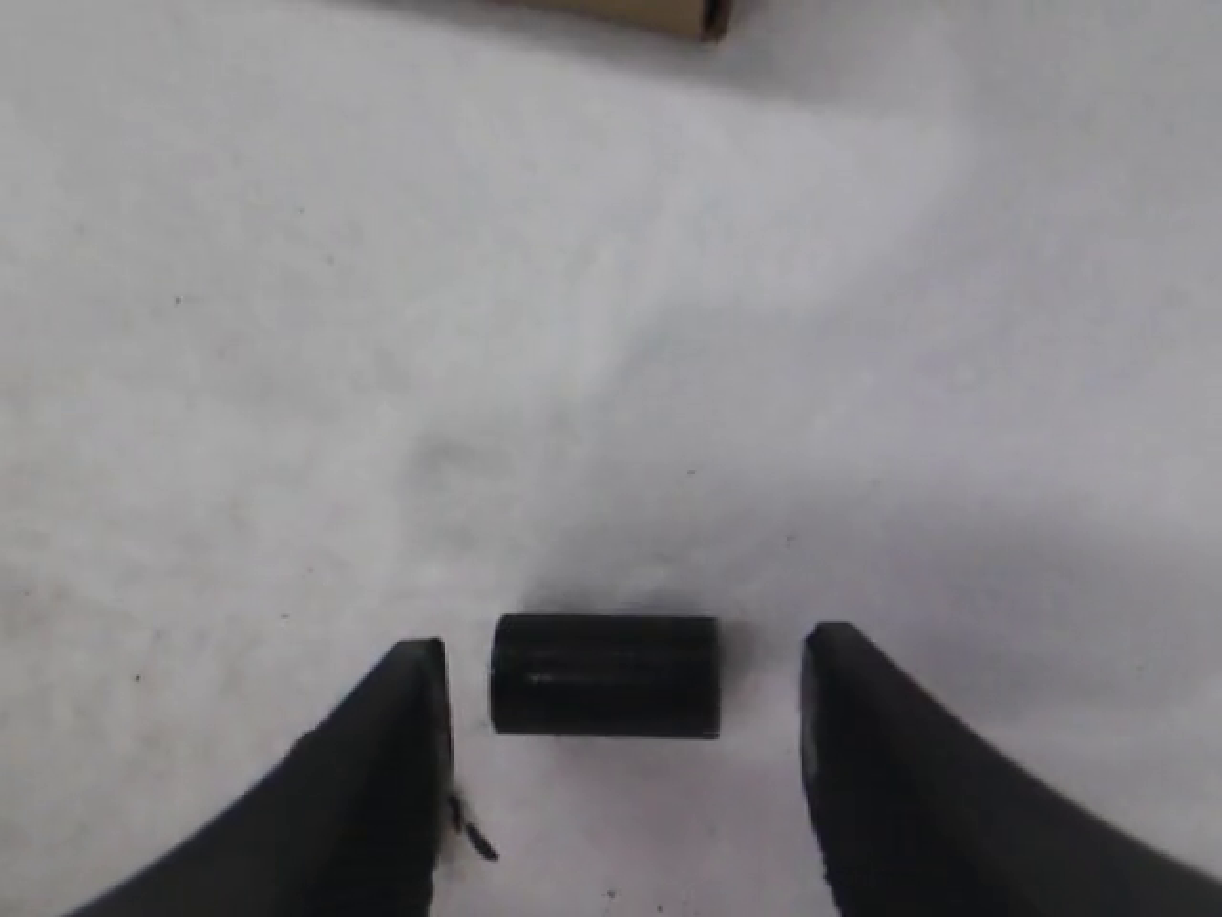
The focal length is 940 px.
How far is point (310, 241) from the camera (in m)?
0.144
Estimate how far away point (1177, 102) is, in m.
0.138
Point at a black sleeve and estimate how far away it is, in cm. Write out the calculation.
Pixel: (606, 673)
Edge pixels: (489, 673), (718, 678)
Apparent span = √((718 - 489)² + (678 - 673)²) = 229 px
Physical span ≈ 3.3 cm
Depth = focal length × physical span / apparent span = 940 × 3.3 / 229 = 13.5 cm
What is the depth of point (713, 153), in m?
0.141
